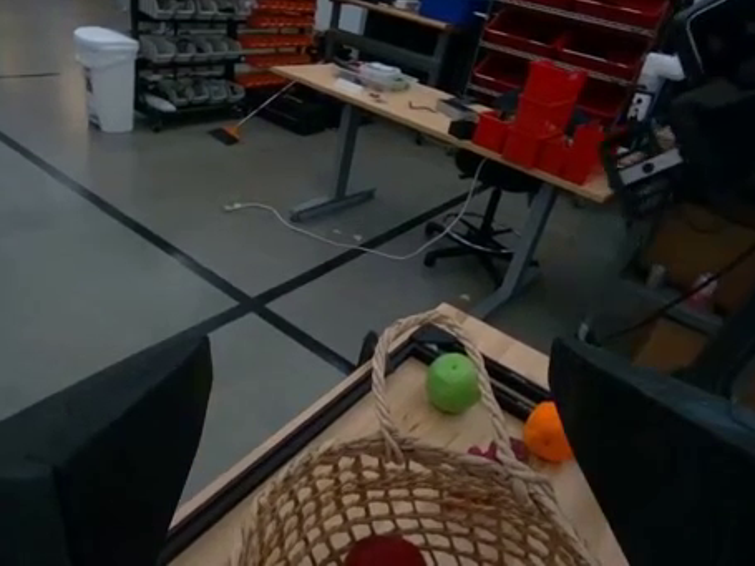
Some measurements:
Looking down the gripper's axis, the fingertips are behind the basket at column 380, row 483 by 30.1 centimeters.
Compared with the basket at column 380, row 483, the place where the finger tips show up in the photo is higher.
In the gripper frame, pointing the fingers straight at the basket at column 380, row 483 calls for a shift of 2.4 centimeters right and 29.7 centimeters down.
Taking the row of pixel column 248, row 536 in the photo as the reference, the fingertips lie above it.
